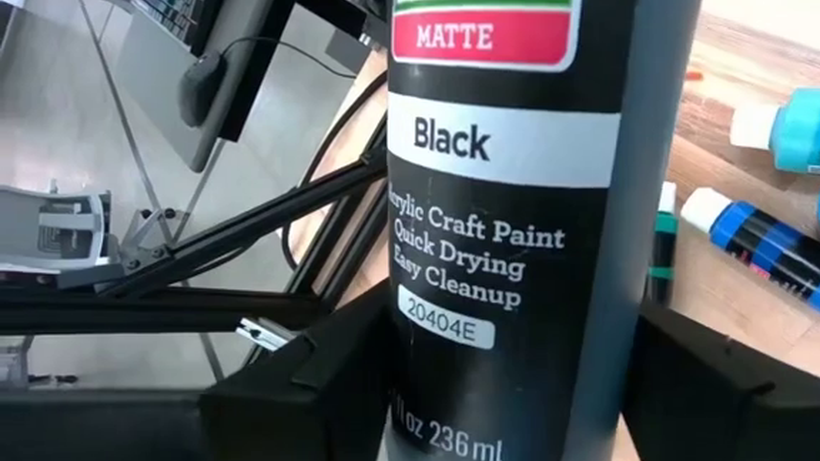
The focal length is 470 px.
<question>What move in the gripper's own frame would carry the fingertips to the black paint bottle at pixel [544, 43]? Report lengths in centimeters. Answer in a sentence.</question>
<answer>To bring the fingertips to the black paint bottle at pixel [544, 43], the gripper must move 0.0 cm right, 5.6 cm up and 3.4 cm back.</answer>
